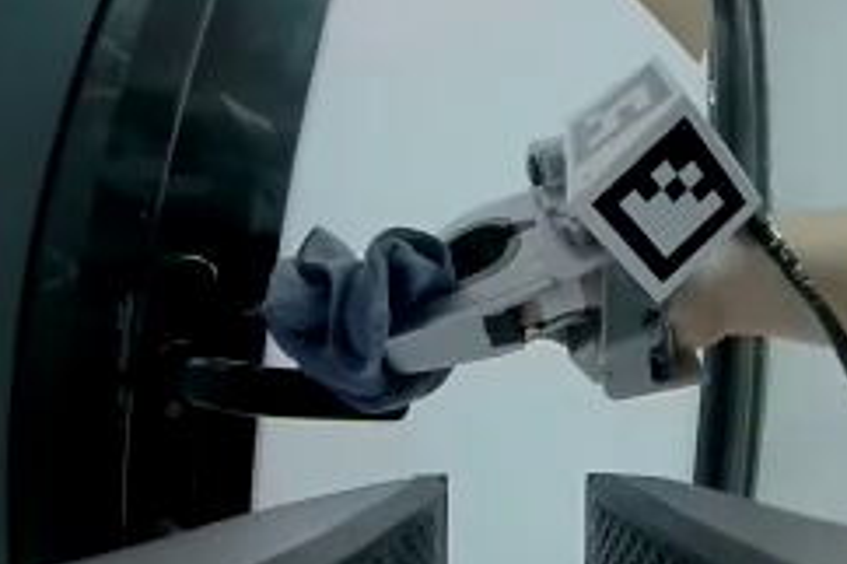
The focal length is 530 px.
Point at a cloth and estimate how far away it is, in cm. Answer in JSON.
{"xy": [334, 310], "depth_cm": 22.1}
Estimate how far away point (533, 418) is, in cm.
46.8
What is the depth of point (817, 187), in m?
0.832
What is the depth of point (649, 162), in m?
0.202
